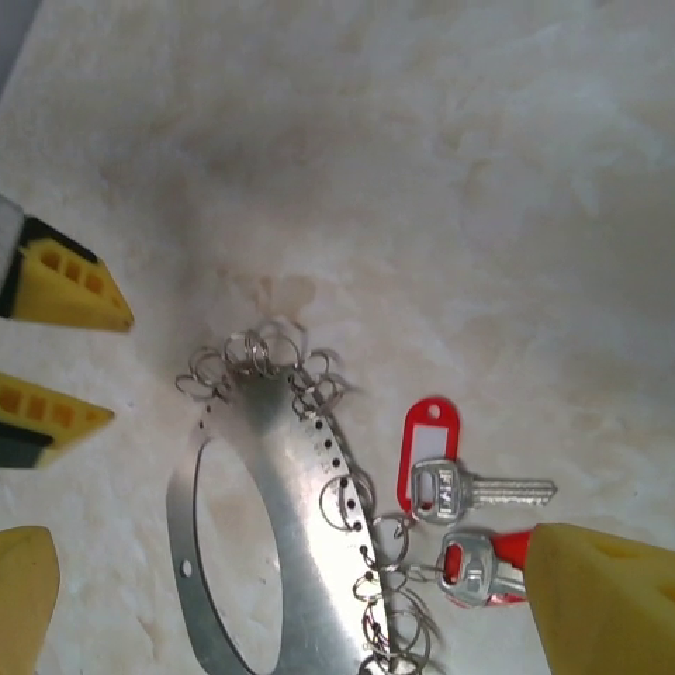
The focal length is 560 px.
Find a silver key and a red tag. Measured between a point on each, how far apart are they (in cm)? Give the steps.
Silver key: pixel (446, 488), depth ≈ 21.6 cm
Red tag: pixel (433, 421), depth ≈ 22.6 cm
Gap in the image plane ≈ 2.5 cm
Depth gap = 22.6 - 21.6 = 1.0 cm
Straight-line distance = √(gap in the image plane² + depth gap²) = √(2.5² + 1.0²) = 2.7 cm
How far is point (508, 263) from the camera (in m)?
0.223
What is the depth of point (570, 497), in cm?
19.1
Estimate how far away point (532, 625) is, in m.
0.188
